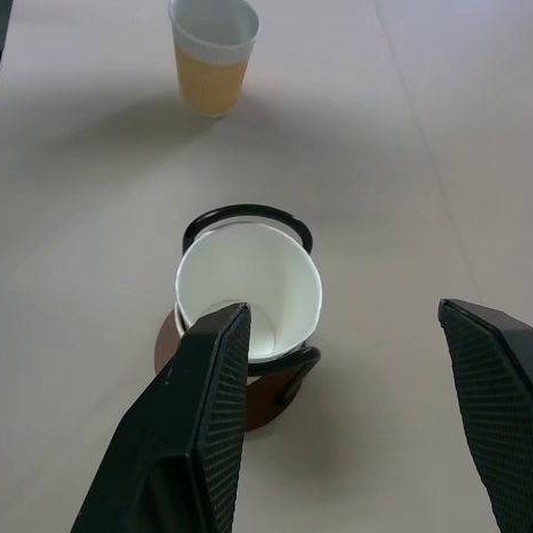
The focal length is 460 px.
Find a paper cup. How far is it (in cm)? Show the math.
Position in the image: (214, 22)
Endpoints: (175, 52), (250, 52)
Span in pixels = 250 − 175 = 75 px
True span ≈ 5.8 cm
Depth = focal length × true span ÷ span in pixels = 460 × 5.8 ÷ 75 = 35.6 cm
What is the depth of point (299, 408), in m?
0.309
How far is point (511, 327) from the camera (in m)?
0.080
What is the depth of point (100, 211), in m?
0.342
